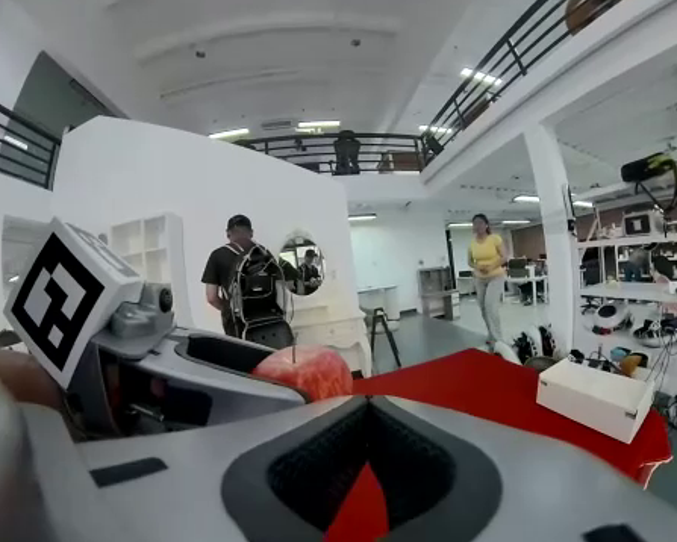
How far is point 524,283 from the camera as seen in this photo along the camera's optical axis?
5129 mm

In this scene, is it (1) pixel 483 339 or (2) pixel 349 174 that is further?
(2) pixel 349 174

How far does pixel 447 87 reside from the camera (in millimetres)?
4850

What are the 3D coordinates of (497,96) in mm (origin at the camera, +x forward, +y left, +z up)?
(2163, -1959, 2359)

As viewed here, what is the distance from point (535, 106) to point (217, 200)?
3286 mm

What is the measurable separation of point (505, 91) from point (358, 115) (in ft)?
17.188

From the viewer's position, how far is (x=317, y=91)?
5.366 metres

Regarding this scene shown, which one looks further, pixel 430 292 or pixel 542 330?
pixel 430 292

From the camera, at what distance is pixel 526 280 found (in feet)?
15.465

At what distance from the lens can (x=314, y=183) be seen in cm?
234.0

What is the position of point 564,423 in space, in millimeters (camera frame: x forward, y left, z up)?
(278, -465, -319)

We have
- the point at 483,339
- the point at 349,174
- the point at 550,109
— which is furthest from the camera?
the point at 349,174

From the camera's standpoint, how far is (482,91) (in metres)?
2.441

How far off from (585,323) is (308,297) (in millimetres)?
2771

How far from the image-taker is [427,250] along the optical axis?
5.202m

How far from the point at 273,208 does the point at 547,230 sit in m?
2.700

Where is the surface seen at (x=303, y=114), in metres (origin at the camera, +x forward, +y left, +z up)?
(6.284, 1.156, 4.704)

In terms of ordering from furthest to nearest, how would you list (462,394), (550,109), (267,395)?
(550,109)
(462,394)
(267,395)

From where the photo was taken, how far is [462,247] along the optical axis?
246.10 inches

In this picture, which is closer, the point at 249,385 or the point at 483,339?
the point at 249,385

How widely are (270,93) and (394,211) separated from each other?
455.4cm

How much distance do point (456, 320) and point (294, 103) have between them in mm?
7116

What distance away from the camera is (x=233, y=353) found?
18.4 cm
